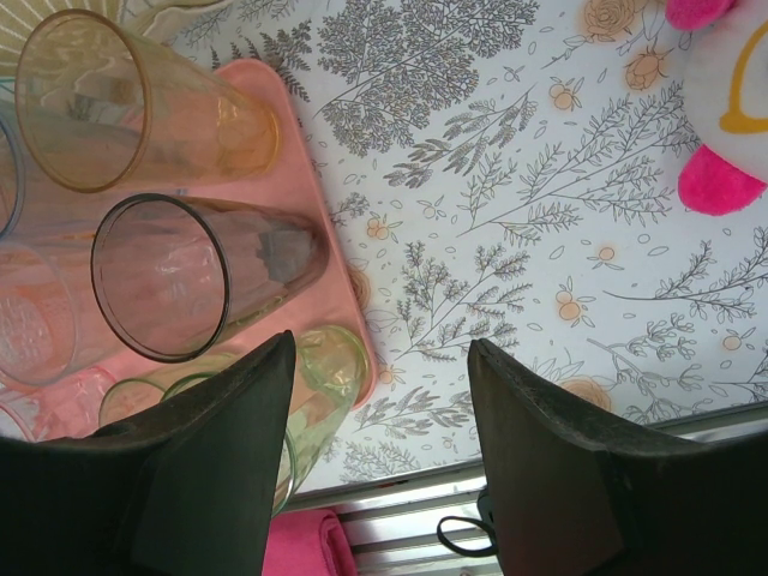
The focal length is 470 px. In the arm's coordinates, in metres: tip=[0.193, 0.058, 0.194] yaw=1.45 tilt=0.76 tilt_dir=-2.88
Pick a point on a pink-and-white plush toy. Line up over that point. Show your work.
Pink-and-white plush toy: at (720, 108)
Going straight down, the gripper lands at: (475, 270)
Gap right in the image: about 0.119 m
Gap up in the image: about 0.090 m
Image right, in the arm's axes = (cos(yaw), sin(yaw)) = (cos(1.45), sin(1.45)) = (0.121, 0.993)
Image up, in the arm's axes = (-sin(yaw), cos(yaw)) = (-0.993, 0.121)
Move = gap right * image right + gap up * image up = 0.119 * (0.121, 0.993) + 0.090 * (-0.993, 0.121) = (-0.075, 0.129) m
Goal = tip + move = (0.193, 0.058) + (-0.075, 0.129) = (0.118, 0.187) m
Length of the move = sqrt((-0.075)^2 + 0.129^2) = 0.149 m
Lined up to begin with (within 0.02 m)? 0.149 >= 0.02, so no
